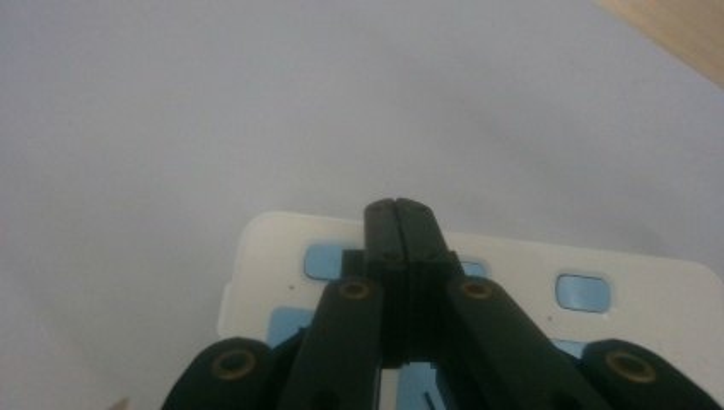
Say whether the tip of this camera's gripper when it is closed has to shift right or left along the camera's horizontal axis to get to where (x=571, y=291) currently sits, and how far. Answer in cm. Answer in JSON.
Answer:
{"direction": "right", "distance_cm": 6.1}

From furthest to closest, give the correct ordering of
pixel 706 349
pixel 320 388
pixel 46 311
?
pixel 46 311
pixel 706 349
pixel 320 388

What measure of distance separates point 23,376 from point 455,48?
22.7cm

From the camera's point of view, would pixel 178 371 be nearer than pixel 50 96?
Yes

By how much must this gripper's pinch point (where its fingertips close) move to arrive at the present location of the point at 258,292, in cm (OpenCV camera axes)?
(-4.2, 2.2, 0.8)

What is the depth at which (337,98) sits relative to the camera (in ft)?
0.566

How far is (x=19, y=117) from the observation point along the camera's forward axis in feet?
0.540

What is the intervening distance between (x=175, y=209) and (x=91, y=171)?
41 millimetres

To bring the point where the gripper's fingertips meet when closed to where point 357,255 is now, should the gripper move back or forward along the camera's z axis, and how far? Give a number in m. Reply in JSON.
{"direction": "back", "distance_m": 0.024}

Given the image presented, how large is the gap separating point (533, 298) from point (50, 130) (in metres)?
0.209

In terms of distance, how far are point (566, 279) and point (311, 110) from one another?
0.405ft

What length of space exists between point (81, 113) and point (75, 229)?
54 millimetres

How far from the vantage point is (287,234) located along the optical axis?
126mm

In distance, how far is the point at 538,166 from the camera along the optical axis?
16.7 centimetres

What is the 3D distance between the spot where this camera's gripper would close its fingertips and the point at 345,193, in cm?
5.2

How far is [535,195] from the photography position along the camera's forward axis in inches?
6.46

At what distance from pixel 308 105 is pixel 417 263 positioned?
116 millimetres

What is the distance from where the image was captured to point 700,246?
0.526ft

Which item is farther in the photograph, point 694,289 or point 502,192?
point 502,192

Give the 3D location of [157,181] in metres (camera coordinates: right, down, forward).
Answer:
(-0.088, -0.010, 0.159)

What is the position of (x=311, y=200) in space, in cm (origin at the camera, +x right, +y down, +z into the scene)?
(-2.1, -0.2, 16.0)

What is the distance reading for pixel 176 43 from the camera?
0.177 metres

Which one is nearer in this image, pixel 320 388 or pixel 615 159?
pixel 320 388

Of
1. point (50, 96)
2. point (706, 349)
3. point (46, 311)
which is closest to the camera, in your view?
point (706, 349)

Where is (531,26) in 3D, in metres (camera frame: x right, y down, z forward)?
(0.086, -0.090, 0.186)

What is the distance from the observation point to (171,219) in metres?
0.156

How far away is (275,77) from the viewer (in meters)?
0.174
